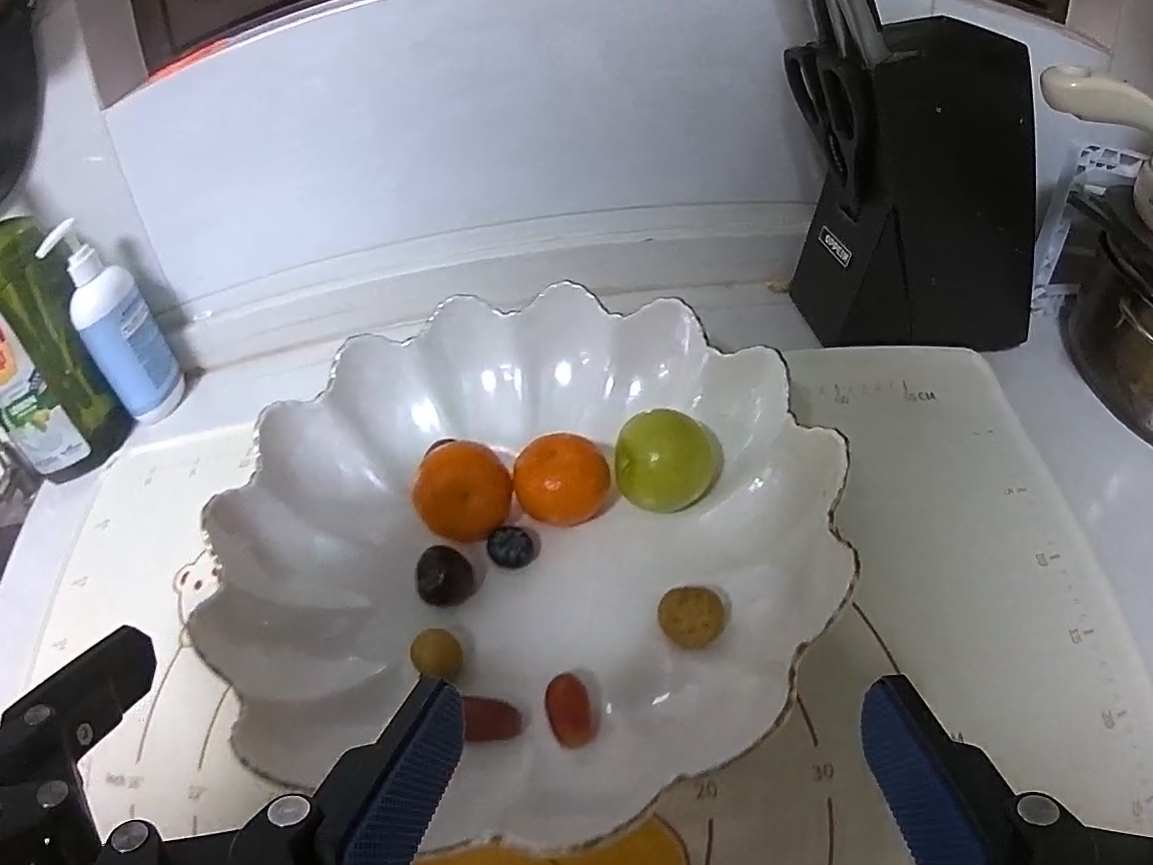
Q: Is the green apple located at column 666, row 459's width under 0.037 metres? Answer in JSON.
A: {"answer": false}
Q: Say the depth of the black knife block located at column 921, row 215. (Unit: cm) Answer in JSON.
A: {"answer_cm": 30.5}
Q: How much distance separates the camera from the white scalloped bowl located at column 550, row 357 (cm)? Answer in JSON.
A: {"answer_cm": 32.5}
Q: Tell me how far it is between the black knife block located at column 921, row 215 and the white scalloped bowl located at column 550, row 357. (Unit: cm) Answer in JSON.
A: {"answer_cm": 22.9}
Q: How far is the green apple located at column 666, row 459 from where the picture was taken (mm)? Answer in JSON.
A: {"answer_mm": 274}
